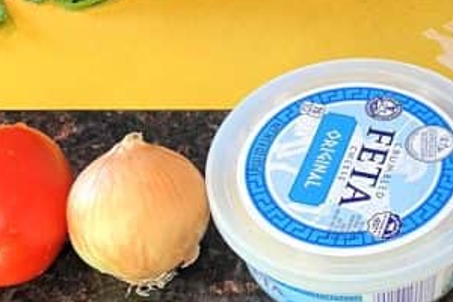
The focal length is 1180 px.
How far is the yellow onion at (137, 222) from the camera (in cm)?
59.1
